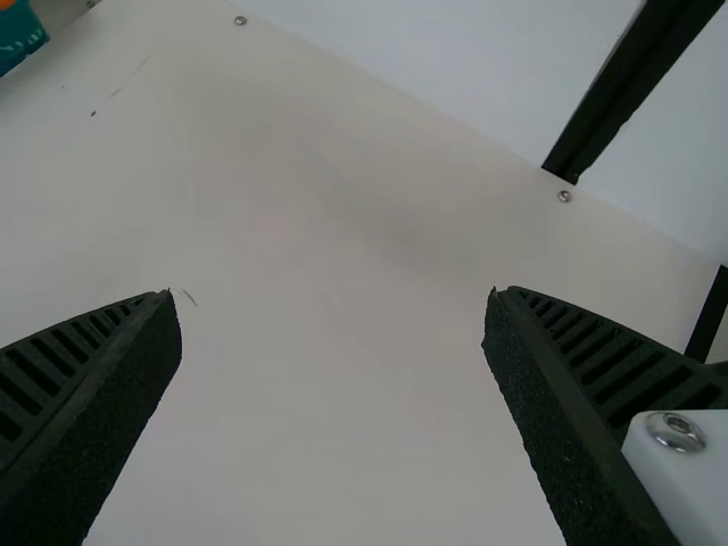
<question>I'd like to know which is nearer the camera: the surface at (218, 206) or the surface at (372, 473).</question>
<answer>The closer one is the surface at (372, 473).</answer>
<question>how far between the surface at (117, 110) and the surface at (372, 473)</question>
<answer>Roughly 463mm in a straight line.</answer>
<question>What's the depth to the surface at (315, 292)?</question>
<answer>The surface at (315, 292) sits about 417mm away.</answer>
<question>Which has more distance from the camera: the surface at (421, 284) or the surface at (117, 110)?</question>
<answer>The surface at (117, 110) is farther.</answer>
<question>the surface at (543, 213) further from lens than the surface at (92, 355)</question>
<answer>yes</answer>
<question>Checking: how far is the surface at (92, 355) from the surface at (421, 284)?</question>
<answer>Just about 352mm.</answer>
